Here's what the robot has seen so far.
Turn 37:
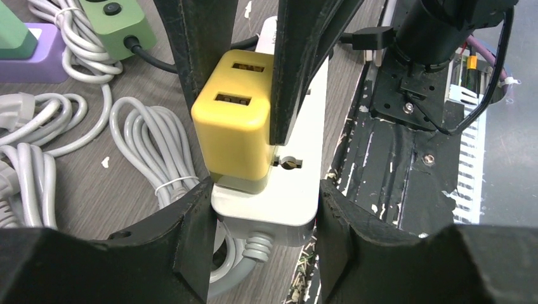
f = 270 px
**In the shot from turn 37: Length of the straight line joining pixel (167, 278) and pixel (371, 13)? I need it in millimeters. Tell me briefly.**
About 367 mm.

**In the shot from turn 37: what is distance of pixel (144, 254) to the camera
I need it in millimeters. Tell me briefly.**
61 mm from the camera.

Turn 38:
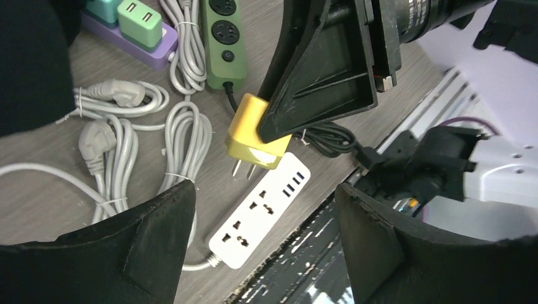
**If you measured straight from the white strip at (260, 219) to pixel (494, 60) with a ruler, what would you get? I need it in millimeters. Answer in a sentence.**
The distance is about 529 mm.

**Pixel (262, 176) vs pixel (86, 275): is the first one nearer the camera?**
Nope

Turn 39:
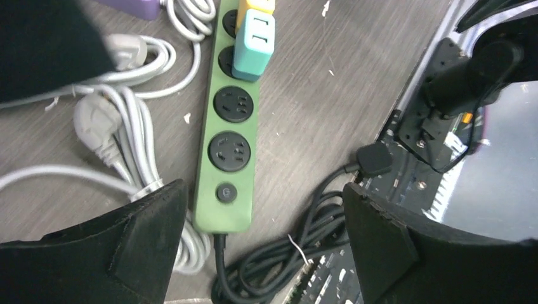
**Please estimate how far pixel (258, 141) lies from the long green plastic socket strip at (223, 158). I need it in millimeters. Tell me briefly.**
About 77 mm apart.

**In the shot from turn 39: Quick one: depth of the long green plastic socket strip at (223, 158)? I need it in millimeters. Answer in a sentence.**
The camera is 226 mm from the long green plastic socket strip at (223, 158).

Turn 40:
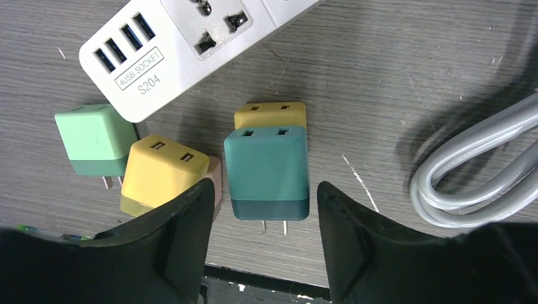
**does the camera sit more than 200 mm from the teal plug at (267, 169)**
Nope

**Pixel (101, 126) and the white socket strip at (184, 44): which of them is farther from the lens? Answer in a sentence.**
Pixel (101, 126) sits farther back.

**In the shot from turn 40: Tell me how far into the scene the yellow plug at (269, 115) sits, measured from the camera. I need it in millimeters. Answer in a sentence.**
It's roughly 150 mm from the lens.

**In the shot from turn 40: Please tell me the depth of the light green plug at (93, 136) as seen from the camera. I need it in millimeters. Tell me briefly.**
About 174 mm.

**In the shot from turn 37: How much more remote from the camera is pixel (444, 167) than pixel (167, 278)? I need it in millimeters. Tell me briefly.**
Roughly 181 mm.

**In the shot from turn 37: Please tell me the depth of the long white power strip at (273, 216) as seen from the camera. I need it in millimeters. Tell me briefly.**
Maybe 116 mm.

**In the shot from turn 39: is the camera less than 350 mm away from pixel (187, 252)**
Yep

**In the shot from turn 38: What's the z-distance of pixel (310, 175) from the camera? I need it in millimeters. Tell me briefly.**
About 405 mm from the camera.

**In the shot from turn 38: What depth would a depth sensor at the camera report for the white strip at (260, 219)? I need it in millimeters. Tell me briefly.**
336 mm, roughly.

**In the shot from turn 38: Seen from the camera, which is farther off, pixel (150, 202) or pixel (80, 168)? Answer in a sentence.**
Pixel (80, 168) is the farther one.

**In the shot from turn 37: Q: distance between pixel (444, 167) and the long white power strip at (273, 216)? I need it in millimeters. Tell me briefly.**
Looks like 214 mm.

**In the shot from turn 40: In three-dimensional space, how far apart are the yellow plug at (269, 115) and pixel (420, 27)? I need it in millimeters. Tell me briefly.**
Around 91 mm.

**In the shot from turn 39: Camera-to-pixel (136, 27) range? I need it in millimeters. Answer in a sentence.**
Its depth is about 274 mm.

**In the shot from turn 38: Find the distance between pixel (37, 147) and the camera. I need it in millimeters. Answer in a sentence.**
That's 297 mm.

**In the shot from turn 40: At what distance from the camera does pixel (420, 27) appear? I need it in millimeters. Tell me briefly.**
Maybe 142 mm.

